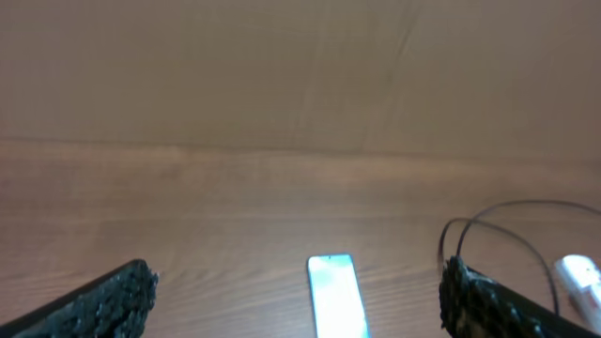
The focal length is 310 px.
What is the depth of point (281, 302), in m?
0.456
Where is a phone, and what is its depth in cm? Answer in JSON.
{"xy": [341, 319], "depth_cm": 44.5}
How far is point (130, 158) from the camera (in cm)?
58.2
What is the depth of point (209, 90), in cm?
52.5
